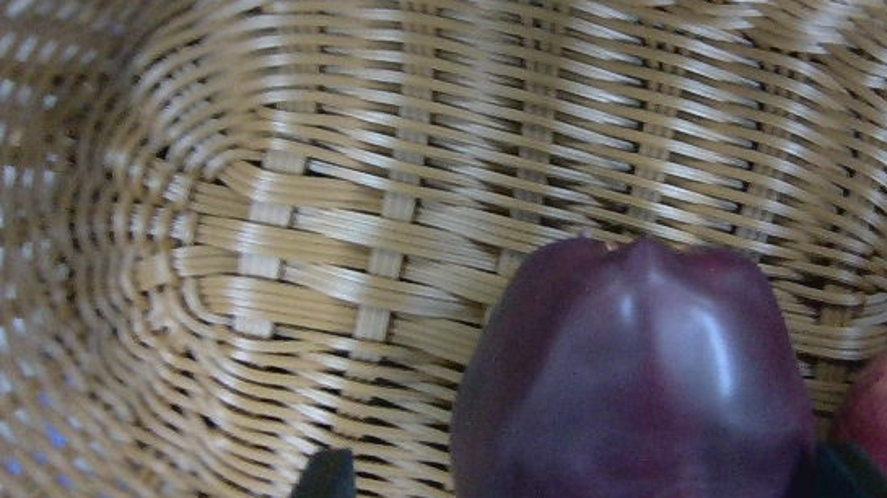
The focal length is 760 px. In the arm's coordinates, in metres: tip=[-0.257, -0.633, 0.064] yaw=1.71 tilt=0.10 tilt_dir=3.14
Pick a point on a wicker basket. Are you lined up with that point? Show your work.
Wicker basket: at (337, 56)
Going straight down, the gripper lands at: (579, 462)
Gap right in the image ≈ -0.060 m
Gap up in the image ≈ 0.094 m
Image right, in the arm's axes = (cos(yaw), sin(yaw)) = (cos(1.71), sin(1.71)) = (-0.139, 0.990)
Image up, in the arm's axes = (-sin(yaw), cos(yaw)) = (-0.990, -0.139)
Move = gap right * image right + gap up * image up = -0.060 * (-0.139, 0.990) + 0.094 * (-0.990, -0.139) = (-0.085, -0.072) m
New position = tip + move = (-0.257, -0.633) + (-0.085, -0.072) = (-0.342, -0.705) m
Length of the move = sqrt((-0.085)^2 + (-0.072)^2) = 0.111 m
Lined up (within 0.02 m)? 0.111 >= 0.02, so no
